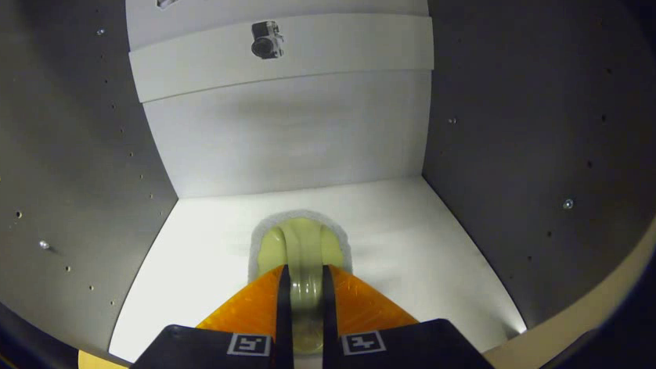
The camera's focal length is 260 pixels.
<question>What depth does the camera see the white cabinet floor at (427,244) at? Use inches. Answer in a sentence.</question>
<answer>That's 8.7 inches.</answer>
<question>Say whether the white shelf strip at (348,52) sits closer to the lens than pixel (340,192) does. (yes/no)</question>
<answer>yes</answer>
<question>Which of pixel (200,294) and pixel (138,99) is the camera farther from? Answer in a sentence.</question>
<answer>Pixel (138,99) lies farther out.</answer>
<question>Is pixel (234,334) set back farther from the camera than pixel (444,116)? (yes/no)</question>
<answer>no</answer>
